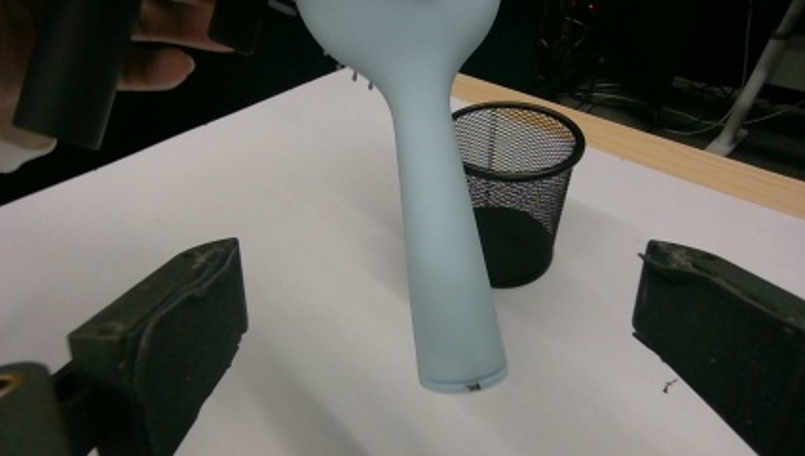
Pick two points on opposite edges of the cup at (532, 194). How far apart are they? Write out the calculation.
Actual size ~ 11.5 cm
Edge pixels: (512, 104), (549, 265)
Size in pixels = sqrt((549 - 512)**2 + (265 - 104)**2) = 165 px
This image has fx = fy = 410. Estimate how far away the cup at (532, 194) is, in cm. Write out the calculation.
Depth = focal length * actual size / size in pixels = 410 * 11.5 / 165 = 28.6 cm
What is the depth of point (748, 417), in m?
0.066
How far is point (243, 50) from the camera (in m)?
0.165
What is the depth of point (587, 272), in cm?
29.4
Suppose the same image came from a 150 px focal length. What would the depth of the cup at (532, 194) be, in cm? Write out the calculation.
Depth = focal length * actual size / size in pixels = 150 * 11.5 / 165 = 10.5 cm
